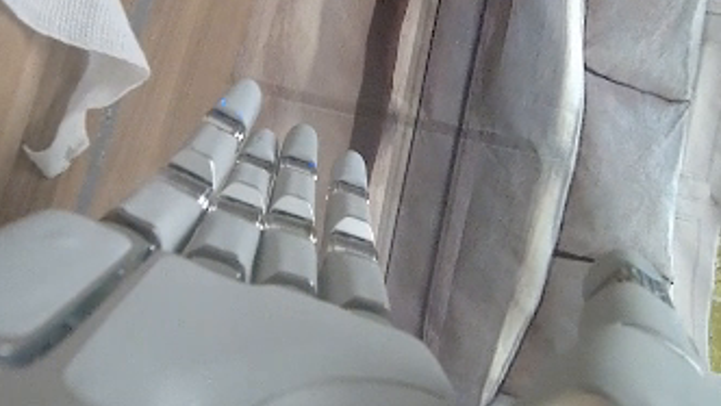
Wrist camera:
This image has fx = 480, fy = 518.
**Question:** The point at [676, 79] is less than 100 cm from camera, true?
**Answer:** yes

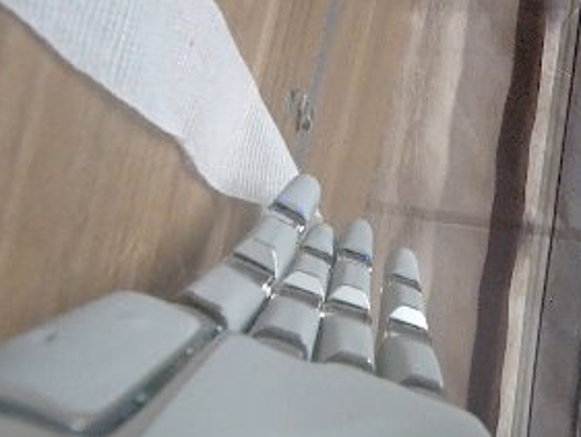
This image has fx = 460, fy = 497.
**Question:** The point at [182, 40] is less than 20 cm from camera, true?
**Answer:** yes

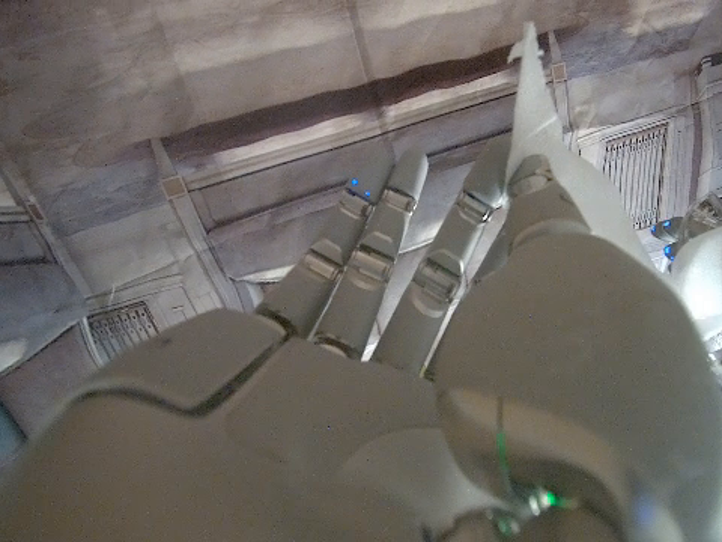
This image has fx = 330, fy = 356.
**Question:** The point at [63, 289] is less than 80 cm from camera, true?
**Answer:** yes

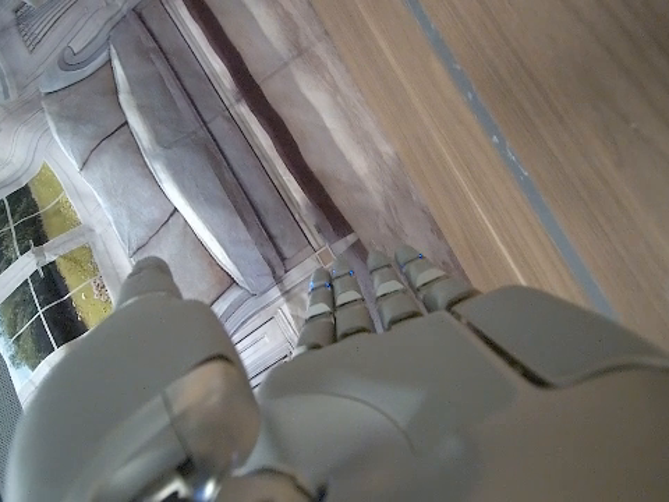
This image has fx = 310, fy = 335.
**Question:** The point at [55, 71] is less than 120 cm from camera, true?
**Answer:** yes

